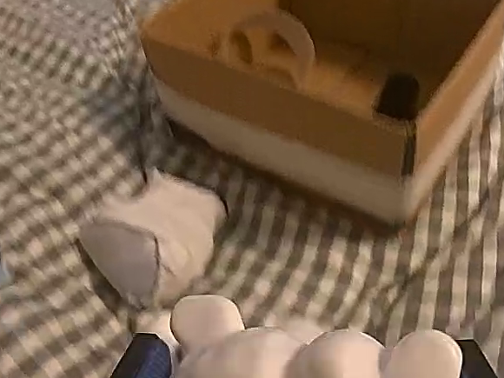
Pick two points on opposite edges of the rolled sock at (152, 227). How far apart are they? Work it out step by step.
Actual size ≈ 7.2 cm
Edges: (125, 196), (197, 279)
Size in the image = √((197 − 125)² + (279 − 196)²) = 110 px
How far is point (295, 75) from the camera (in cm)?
47.3
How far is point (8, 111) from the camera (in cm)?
37.6
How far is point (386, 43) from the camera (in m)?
0.48
